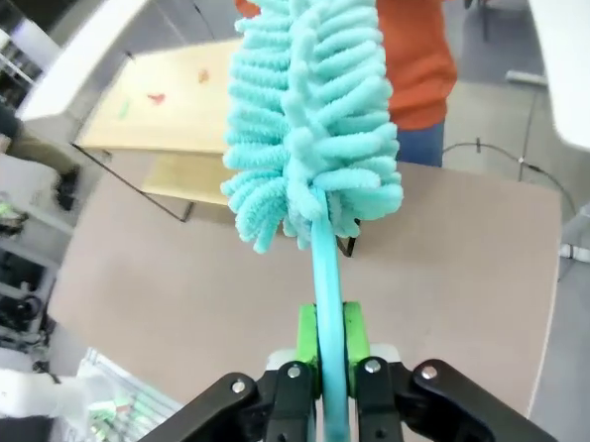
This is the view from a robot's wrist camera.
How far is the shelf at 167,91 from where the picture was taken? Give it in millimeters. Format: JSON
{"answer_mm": 479}
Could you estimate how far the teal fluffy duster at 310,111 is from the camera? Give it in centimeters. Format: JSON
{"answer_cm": 13.6}
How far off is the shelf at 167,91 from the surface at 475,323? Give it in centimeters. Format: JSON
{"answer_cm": 60.0}
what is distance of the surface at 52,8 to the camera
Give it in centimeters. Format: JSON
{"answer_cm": 444.1}
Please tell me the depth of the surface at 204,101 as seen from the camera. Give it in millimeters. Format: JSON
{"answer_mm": 434}
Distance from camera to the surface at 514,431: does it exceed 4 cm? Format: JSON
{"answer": true}
